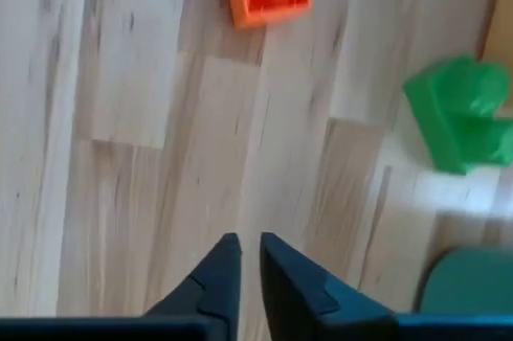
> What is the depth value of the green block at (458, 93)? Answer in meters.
about 0.182 meters
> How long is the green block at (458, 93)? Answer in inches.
about 2.5 inches
